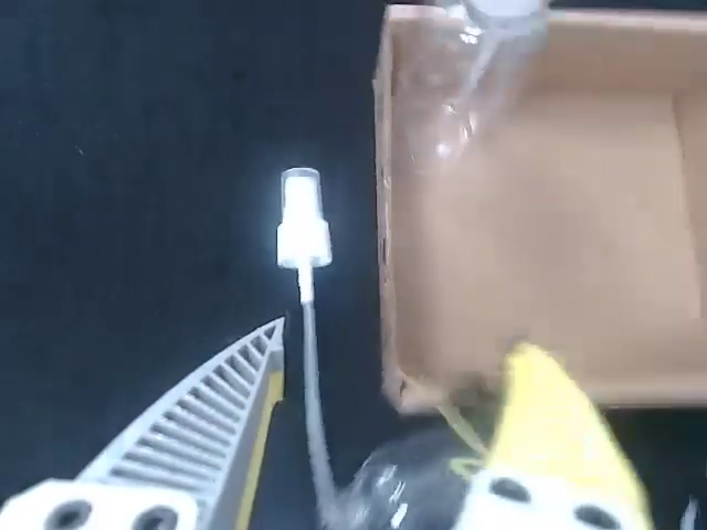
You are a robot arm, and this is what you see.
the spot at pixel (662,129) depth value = 24 cm
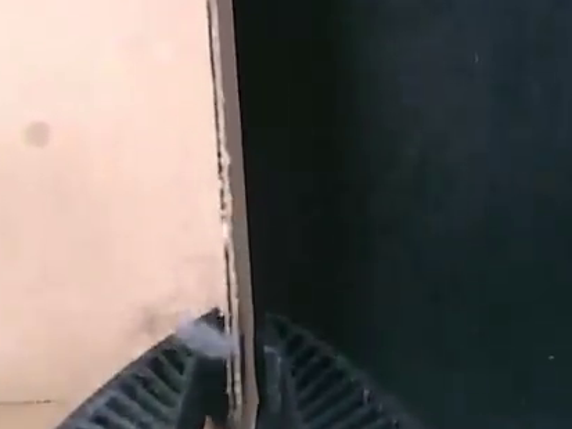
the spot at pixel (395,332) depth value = 15 cm
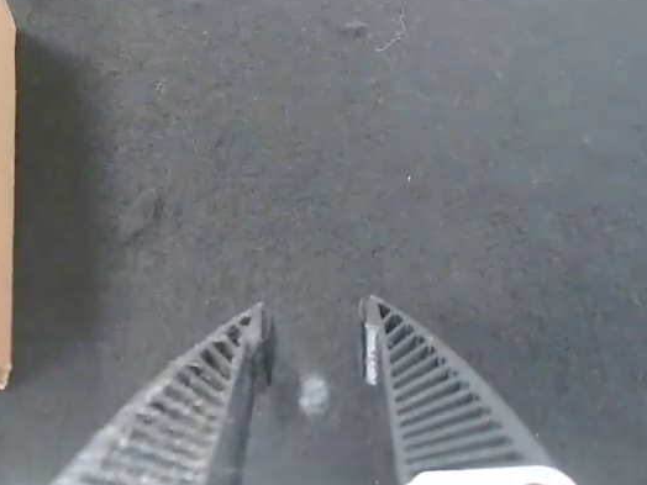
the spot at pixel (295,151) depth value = 21 cm
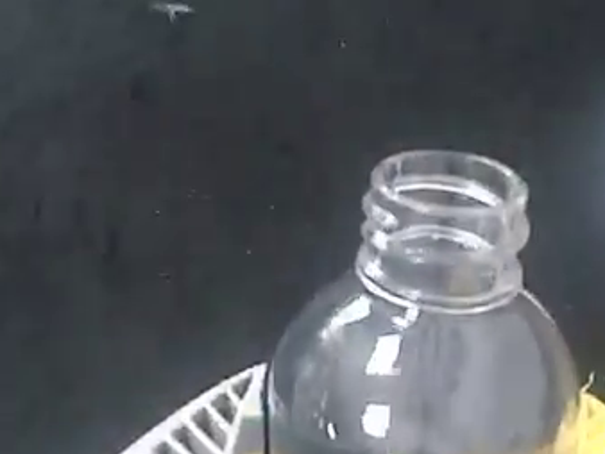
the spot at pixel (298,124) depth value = 27 cm
